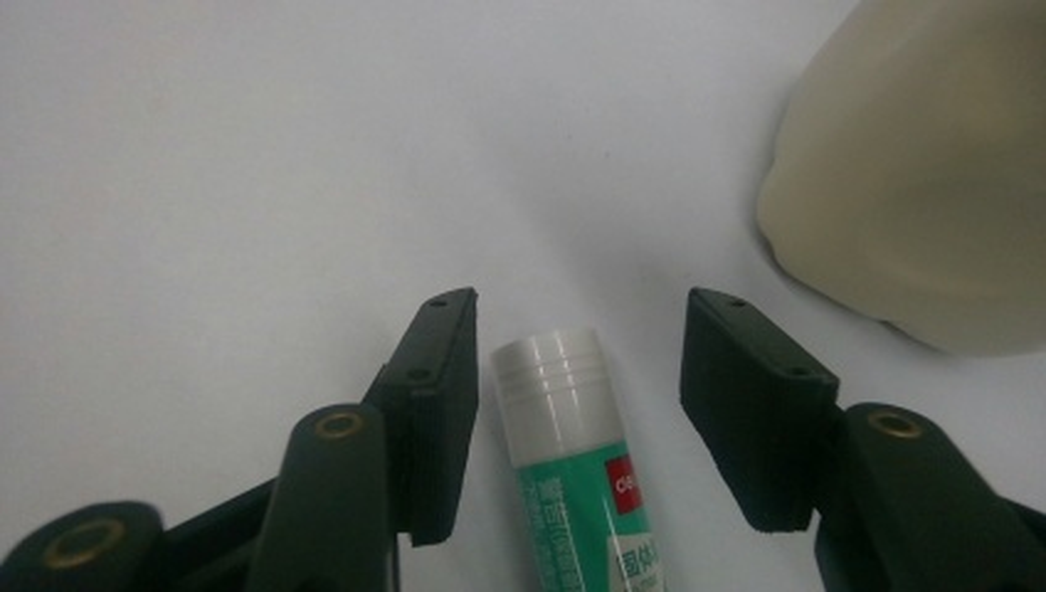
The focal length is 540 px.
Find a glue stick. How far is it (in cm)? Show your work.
Pixel: (573, 457)
Edge pixels: (518, 484), (630, 456)
Size in pixels = sqrt((630 - 518)^2 + (484 - 456)^2) = 115 px
Actual size ≈ 2.5 cm
Distance from the camera = focal length * actual size / size in pixels = 540 * 2.5 / 115 = 11.7 cm
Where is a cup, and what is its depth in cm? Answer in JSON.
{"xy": [918, 186], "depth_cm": 10.1}
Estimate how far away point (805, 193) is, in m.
0.13
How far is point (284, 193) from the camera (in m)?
0.14
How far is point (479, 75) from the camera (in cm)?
15.7
